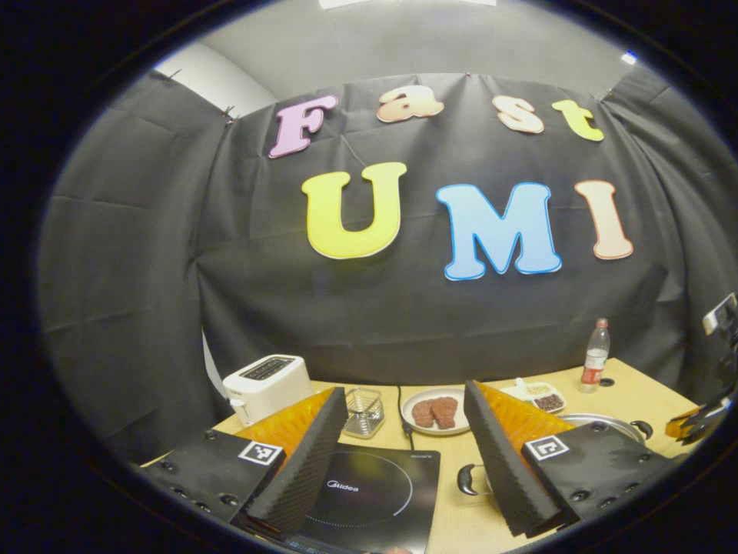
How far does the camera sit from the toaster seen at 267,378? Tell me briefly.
48.4 cm.
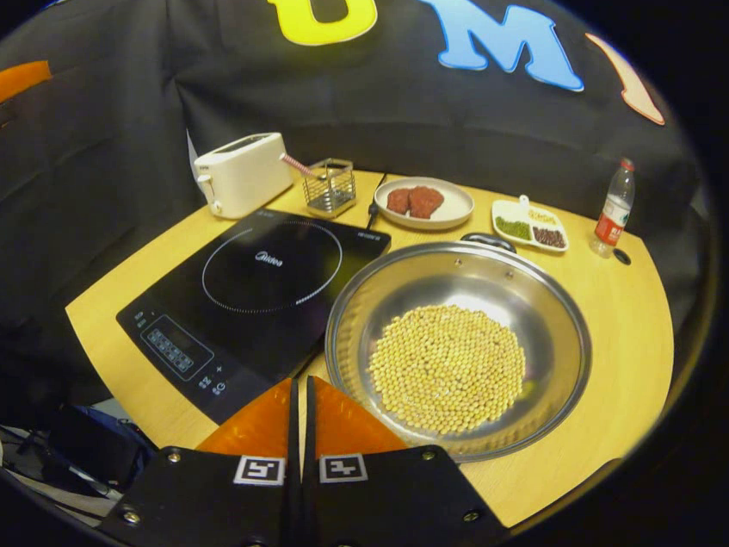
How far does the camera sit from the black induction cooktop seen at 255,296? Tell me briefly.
30.8 cm.
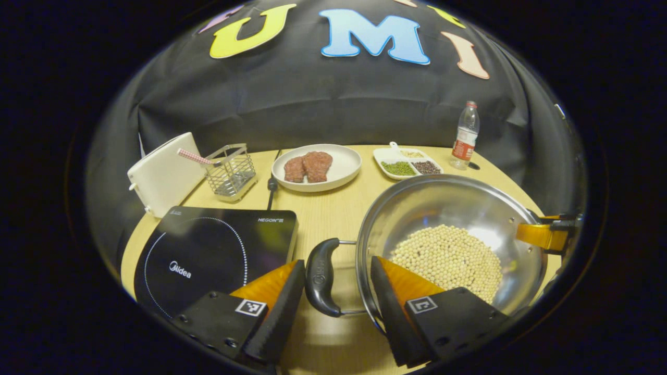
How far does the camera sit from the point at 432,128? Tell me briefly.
48.4 cm.
